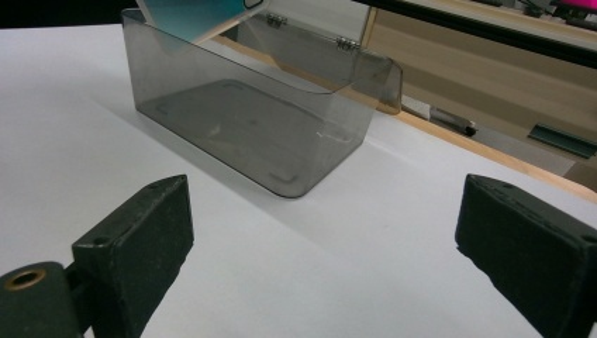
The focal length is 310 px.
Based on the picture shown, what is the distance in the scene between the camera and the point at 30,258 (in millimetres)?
179

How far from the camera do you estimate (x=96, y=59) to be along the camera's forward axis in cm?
42.0

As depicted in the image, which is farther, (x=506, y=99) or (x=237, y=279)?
(x=506, y=99)

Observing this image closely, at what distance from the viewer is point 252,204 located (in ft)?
0.81

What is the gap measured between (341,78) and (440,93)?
3.767 feet

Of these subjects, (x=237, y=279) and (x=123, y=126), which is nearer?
(x=237, y=279)

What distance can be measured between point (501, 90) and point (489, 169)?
41.09 inches

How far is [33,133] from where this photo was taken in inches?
10.65

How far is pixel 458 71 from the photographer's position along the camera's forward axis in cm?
125.2

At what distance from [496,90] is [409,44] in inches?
15.71

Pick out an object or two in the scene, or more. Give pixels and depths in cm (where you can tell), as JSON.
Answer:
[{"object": "box", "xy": [261, 133], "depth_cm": 23.9}, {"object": "teal phone", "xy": [196, 13]}]

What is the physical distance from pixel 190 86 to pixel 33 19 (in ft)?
4.20

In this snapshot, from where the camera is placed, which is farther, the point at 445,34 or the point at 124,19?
the point at 445,34

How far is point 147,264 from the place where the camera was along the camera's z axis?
0.230 feet

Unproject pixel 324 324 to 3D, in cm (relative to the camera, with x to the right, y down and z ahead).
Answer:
(1.6, 9.1, 17.9)

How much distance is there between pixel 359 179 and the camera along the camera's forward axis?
303 mm

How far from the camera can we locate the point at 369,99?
0.964ft

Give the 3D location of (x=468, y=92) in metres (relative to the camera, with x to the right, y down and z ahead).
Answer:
(0.712, -0.323, 1.264)
